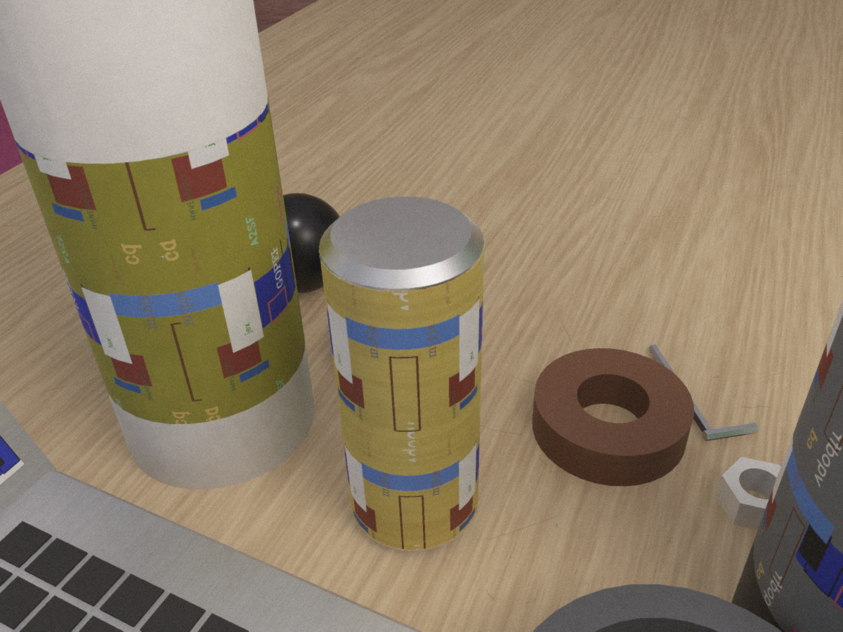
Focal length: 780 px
Measured from the camera, the can at pixel (x=407, y=365) is 10 in away.
Seen from the camera, the hex key at pixel (x=700, y=418) lies at a depth of 14 in.
The nut at pixel (x=747, y=479) has a depth from the camera of 13 in.
The estimated distance from the can at pixel (x=407, y=365) to the hex key at pixel (x=700, y=418) is 7 in.
Of the two, pixel (x=528, y=88) and pixel (x=221, y=543), the farther is pixel (x=528, y=88).
From the lens, pixel (x=60, y=628) is about 11 in away.
The estimated depth of pixel (x=404, y=427) from the camera is 10 in.
